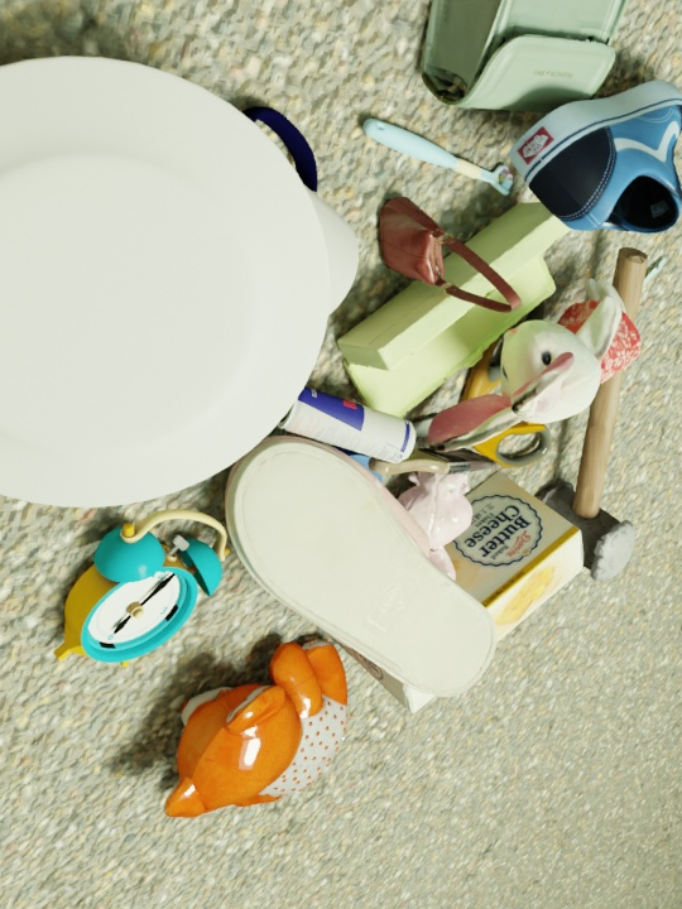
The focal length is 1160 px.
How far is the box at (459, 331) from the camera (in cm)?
83.7
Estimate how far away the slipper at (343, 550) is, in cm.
85.4
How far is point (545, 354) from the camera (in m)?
0.844
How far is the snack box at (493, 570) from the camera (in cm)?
98.9
